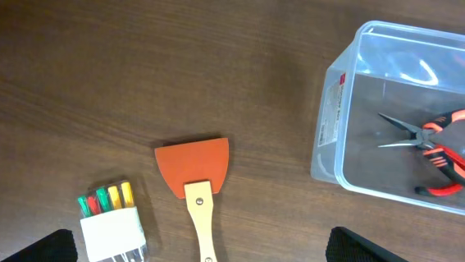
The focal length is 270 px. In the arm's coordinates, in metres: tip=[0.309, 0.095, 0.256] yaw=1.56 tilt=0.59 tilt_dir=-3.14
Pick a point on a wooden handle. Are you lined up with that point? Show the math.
Wooden handle: pixel (198, 190)
Going straight down, the gripper lands at: (204, 200)
Error right in the picture ≈ -0.008 m
Error up in the picture ≈ 0.014 m
Picture right, in the arm's axes = (cos(yaw), sin(yaw)) = (cos(1.56), sin(1.56)) = (0.011, 1.000)
Picture up, in the arm's axes = (-sin(yaw), cos(yaw)) = (-1.000, 0.011)
Move = error right * picture right + error up * picture up = -0.008 * (0.011, 1.000) + 0.014 * (-1.000, 0.011) = (-0.014, -0.008) m
New position = tip + move = (0.309, 0.095) + (-0.014, -0.008) = (0.295, 0.087) m
Distance to move = sqrt((-0.014)^2 + (-0.008)^2) = 0.016 m
Lined up (within 0.02 m)? 0.016 < 0.02, so yes
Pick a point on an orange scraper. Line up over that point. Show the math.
Orange scraper: pixel (192, 163)
Going straight down, the gripper lands at: (204, 200)
Error right in the picture ≈ -0.017 m
Error up in the picture ≈ 0.049 m
Picture right, in the arm's axes = (cos(yaw), sin(yaw)) = (cos(1.56), sin(1.56)) = (0.011, 1.000)
Picture up, in the arm's axes = (-sin(yaw), cos(yaw)) = (-1.000, 0.011)
Move = error right * picture right + error up * picture up = -0.017 * (0.011, 1.000) + 0.049 * (-1.000, 0.011) = (-0.049, -0.016) m
New position = tip + move = (0.309, 0.095) + (-0.049, -0.016) = (0.260, 0.079) m
Distance to move = sqrt((-0.049)^2 + (-0.016)^2) = 0.052 m
Lined up to begin with (within 0.02 m)? 0.052 >= 0.02, so no
